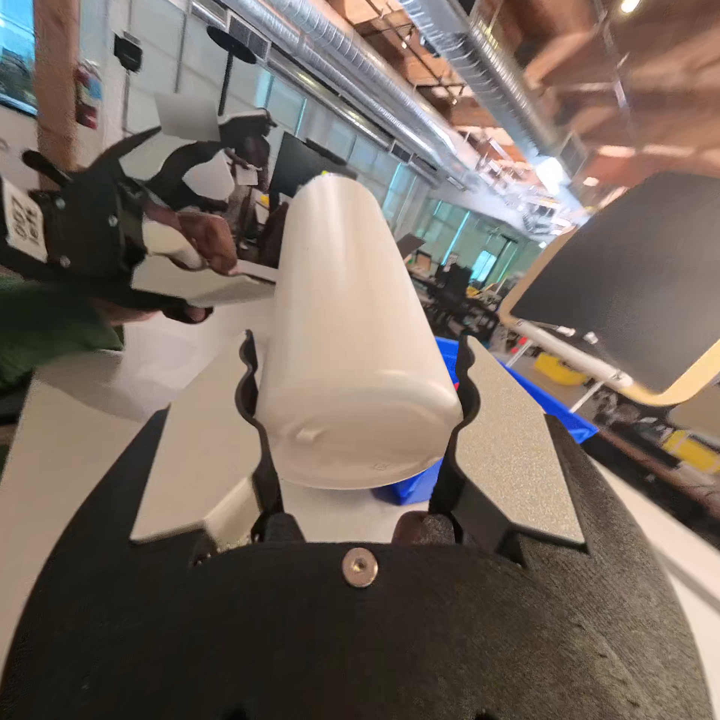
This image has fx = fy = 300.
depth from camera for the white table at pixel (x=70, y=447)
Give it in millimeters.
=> 211 millimeters
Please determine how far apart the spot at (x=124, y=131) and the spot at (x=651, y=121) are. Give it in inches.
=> 269.3 inches
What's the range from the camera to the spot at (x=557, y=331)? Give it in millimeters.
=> 576 millimeters
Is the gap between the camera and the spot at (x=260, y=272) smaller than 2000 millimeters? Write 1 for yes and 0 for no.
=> 1
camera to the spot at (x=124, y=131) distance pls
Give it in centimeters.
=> 437.9 centimeters
